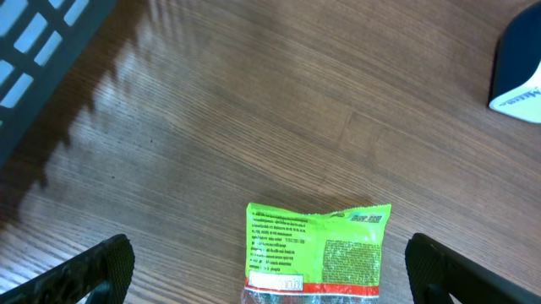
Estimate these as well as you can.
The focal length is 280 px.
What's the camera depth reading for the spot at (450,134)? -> 311 mm.
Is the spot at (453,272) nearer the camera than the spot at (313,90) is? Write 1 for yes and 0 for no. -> 1
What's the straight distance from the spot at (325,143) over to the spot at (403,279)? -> 160 mm.
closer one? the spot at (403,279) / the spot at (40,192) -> The spot at (40,192).
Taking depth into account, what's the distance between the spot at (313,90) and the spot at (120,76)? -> 186 mm.
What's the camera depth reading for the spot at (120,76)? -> 251 mm.
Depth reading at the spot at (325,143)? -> 281 mm.
